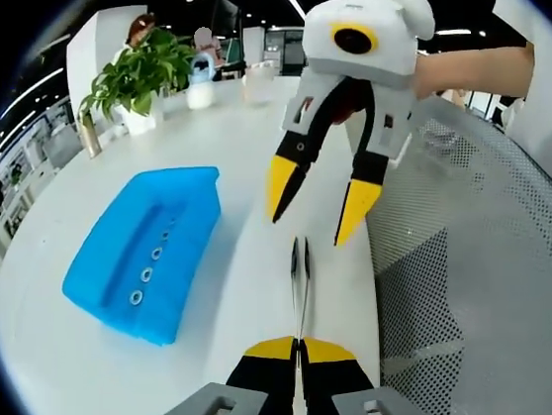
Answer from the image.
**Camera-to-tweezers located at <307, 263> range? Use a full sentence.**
Looking through the camera, the tweezers located at <307, 263> are about 17.9 centimetres away.

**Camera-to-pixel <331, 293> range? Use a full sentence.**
Looking through the camera, pixel <331, 293> is about 15.5 centimetres away.

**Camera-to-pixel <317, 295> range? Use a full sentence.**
Looking through the camera, pixel <317, 295> is about 15.5 centimetres away.

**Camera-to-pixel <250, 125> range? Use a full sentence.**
Looking through the camera, pixel <250, 125> is about 45.7 centimetres away.

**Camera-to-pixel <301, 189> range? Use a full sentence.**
Looking through the camera, pixel <301, 189> is about 26.0 centimetres away.

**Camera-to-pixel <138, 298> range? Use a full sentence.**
Looking through the camera, pixel <138, 298> is about 15.2 centimetres away.

